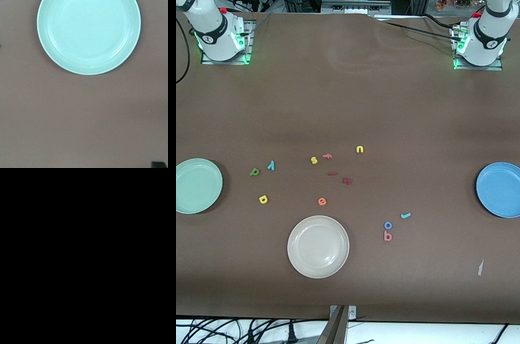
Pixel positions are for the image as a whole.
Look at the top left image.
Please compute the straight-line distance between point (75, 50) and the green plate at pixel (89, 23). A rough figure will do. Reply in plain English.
roughly 6 centimeters

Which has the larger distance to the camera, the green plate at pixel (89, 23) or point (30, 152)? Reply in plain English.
Farther: point (30, 152)

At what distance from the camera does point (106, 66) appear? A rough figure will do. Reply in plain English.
54 centimeters, roughly.

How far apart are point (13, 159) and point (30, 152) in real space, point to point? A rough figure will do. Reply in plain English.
The distance is about 4 centimeters.

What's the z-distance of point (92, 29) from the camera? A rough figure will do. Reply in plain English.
It's 54 centimeters away.

